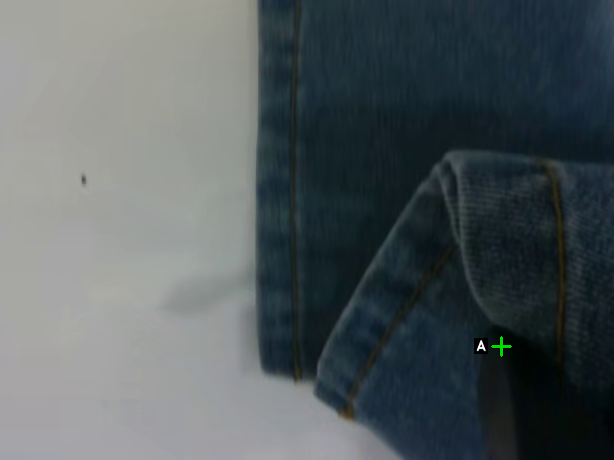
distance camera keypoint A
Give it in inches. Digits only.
4.6

